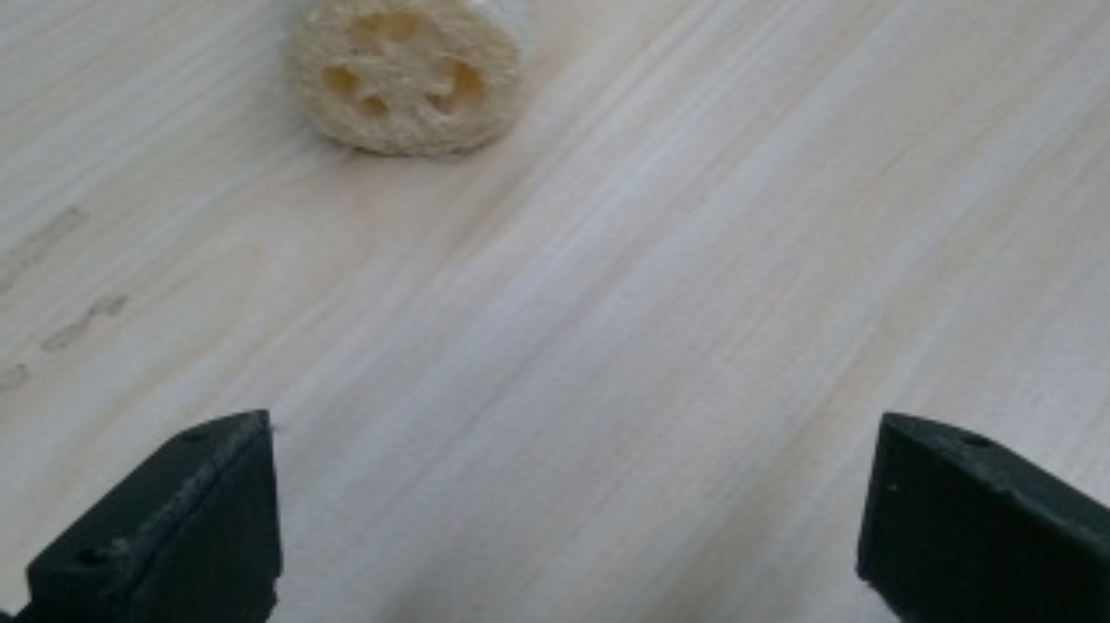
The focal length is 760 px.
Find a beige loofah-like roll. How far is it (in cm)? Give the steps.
Position in the image: (404, 50)
Edges: (288, 70), (519, 70)
Size in the image = 519 - 288 = 231 px
Actual size ~ 4.4 cm
Distance from the camera = focal length * actual size / size in the image = 760 * 4.4 / 231 = 14.5 cm
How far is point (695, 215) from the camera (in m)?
0.159
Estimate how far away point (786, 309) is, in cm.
14.9
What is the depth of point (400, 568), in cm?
13.2
